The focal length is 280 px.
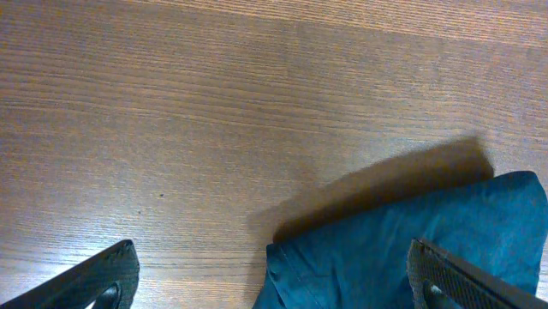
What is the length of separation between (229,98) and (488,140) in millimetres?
283

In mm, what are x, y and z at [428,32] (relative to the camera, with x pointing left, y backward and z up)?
(-154, -277, 123)

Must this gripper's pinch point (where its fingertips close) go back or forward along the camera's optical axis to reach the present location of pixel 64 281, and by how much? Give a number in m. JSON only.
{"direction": "back", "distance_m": 0.030}

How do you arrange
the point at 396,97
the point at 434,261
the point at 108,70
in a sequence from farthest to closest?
the point at 396,97, the point at 108,70, the point at 434,261

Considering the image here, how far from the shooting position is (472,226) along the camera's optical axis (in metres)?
0.269

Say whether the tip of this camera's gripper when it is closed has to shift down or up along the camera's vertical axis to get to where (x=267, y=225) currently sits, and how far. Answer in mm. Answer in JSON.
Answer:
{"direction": "down", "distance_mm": 42}

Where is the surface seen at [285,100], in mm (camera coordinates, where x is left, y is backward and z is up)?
(-10, -279, 54)

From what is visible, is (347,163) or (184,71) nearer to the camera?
(184,71)

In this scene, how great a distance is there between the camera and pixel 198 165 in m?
0.285

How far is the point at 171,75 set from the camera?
26.7 centimetres

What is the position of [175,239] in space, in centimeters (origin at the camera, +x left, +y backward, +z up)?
(10.7, -29.8, -9.0)

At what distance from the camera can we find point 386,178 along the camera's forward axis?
302mm

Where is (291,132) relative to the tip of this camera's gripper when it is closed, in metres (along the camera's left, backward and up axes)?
(-0.017, -0.190, 0.057)

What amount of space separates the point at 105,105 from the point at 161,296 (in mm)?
214

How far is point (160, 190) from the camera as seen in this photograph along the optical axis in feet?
0.941

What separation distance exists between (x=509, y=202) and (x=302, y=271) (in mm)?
212

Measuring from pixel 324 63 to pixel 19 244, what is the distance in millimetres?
365

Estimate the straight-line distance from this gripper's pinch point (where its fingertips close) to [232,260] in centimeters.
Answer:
23.3

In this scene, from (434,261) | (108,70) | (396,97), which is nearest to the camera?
(434,261)

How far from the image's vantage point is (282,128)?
0.284 m

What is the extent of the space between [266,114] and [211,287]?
0.665ft

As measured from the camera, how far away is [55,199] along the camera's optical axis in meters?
0.280

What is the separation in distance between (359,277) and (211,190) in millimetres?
173

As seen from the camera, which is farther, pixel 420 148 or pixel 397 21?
pixel 420 148

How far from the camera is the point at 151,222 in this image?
0.293 m

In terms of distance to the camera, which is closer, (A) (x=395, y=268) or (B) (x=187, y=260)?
(A) (x=395, y=268)

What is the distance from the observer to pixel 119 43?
258mm
